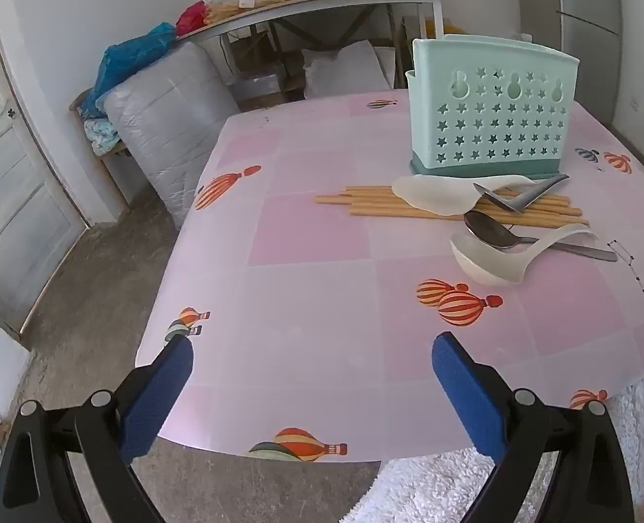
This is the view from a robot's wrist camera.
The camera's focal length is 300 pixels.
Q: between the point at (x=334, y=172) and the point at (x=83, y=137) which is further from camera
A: The point at (x=83, y=137)
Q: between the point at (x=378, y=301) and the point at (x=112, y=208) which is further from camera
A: The point at (x=112, y=208)
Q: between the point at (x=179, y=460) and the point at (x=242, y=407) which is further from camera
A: The point at (x=179, y=460)
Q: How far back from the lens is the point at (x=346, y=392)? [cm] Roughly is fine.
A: 15 cm
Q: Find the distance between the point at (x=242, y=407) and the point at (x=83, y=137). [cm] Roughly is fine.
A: 151 cm
